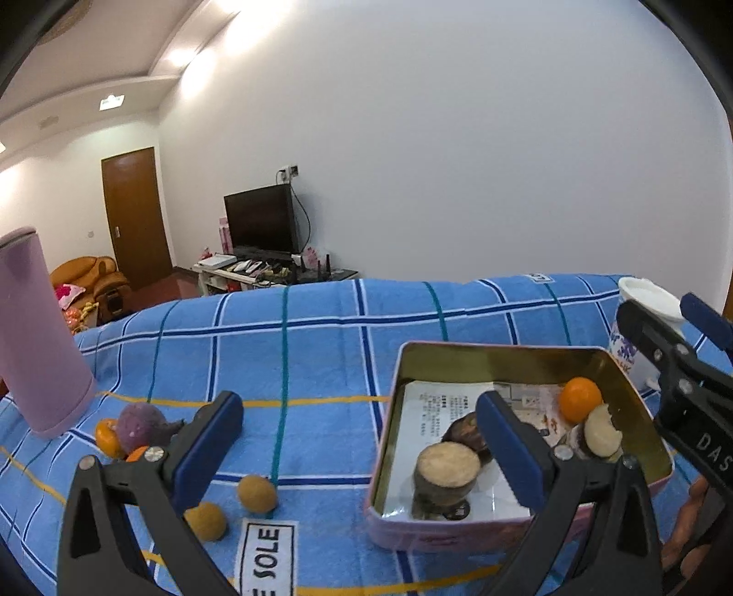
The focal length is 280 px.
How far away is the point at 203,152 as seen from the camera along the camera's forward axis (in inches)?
84.60

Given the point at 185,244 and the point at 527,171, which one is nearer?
the point at 527,171

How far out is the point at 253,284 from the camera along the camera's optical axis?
5.190ft

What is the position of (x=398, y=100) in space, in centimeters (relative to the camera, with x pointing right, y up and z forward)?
(18.9, 101.1, 104.1)

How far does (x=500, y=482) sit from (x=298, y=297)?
0.825 ft

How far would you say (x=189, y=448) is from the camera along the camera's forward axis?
0.066 meters

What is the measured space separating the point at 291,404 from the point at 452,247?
1.166 meters

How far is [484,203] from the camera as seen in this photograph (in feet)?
3.427

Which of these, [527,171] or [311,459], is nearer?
[311,459]

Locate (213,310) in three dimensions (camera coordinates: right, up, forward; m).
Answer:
(-0.164, 0.003, 0.286)

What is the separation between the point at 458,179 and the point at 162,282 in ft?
13.282

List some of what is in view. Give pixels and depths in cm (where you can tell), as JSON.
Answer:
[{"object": "cut fruit", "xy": [447, 468], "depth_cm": 12.9}, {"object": "blue checked terry cloth", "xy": [321, 349], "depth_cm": 26.3}, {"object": "tin", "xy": [624, 383]}, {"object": "orange", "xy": [581, 399], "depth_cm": 16.2}]

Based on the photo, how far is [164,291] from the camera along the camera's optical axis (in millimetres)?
3035

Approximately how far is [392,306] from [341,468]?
0.164 m

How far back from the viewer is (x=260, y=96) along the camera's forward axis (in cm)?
147.8

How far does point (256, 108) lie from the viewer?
1.551m

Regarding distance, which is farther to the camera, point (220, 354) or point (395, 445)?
point (220, 354)

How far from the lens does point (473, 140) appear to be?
0.949 meters
